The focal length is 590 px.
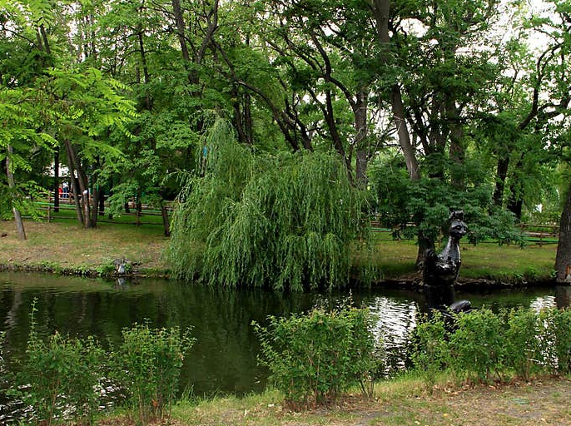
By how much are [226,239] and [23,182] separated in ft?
40.4

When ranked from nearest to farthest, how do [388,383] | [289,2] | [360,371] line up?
[360,371]
[388,383]
[289,2]

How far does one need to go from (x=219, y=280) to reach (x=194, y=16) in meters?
14.8

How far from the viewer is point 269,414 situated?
6.65 m

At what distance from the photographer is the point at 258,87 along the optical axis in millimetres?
27340

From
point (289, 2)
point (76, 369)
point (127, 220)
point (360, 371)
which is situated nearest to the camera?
point (76, 369)

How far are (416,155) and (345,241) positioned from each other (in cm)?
549

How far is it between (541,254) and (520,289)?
6.45 metres

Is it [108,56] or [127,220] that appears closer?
[108,56]

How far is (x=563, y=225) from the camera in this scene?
21.2 metres

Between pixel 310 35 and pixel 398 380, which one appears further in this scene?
pixel 310 35

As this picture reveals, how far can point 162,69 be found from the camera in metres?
27.6

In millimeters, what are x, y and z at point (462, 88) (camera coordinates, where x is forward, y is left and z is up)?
(19560, -5829, 4095)

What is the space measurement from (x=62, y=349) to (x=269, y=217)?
1351 centimetres

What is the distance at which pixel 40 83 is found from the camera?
5.66 meters

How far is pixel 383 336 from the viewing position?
13.0 m

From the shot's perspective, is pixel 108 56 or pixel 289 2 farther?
pixel 108 56

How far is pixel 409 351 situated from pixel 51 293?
39.0 feet

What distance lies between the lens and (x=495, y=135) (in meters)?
21.0

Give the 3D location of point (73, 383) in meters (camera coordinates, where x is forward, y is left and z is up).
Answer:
(5.95, 2.12, -1.71)

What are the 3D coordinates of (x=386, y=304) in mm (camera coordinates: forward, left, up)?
(17098, -2938, -2672)

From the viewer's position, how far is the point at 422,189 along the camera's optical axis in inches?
794

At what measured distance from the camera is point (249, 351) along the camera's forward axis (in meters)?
11.9
